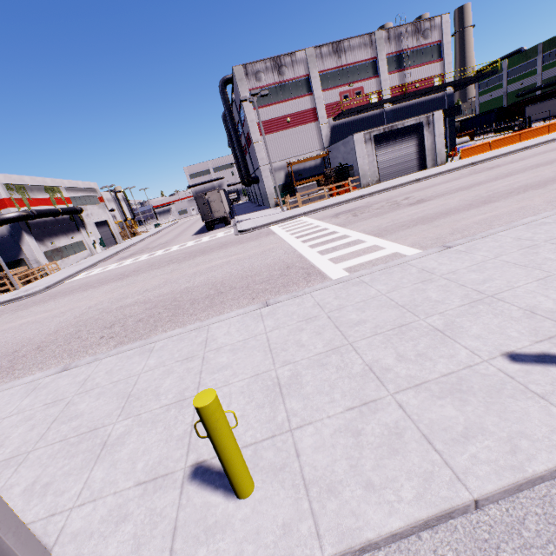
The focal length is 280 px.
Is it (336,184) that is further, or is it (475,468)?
(336,184)

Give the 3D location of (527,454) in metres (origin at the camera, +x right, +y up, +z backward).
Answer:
(2.20, -1.56, -2.45)

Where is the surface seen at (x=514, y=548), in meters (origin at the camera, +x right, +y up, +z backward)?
(1.74, -1.99, -2.04)

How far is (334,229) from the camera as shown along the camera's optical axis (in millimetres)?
14391

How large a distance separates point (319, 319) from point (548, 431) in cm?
354

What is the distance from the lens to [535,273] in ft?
16.8

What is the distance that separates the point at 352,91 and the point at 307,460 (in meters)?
37.8

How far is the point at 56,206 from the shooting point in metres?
36.4

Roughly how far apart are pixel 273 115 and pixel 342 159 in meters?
9.49

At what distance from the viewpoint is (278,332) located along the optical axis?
5.59m

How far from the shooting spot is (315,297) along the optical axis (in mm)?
6648

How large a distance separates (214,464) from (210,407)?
51.6 inches

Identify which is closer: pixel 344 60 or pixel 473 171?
pixel 473 171

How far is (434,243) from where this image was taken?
28.4ft

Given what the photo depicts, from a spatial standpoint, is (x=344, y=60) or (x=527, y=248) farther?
(x=344, y=60)

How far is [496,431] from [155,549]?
11.1 feet

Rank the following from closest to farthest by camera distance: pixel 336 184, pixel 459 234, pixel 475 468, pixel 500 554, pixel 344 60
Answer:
1. pixel 500 554
2. pixel 475 468
3. pixel 459 234
4. pixel 336 184
5. pixel 344 60

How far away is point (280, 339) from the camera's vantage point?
5.32m

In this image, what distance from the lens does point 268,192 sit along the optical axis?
109ft

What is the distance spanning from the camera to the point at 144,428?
403cm

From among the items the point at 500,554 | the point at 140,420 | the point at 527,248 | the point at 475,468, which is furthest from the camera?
the point at 527,248

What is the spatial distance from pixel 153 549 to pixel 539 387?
4.19 metres

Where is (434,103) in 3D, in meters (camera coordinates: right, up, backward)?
(18.95, 21.05, -33.59)
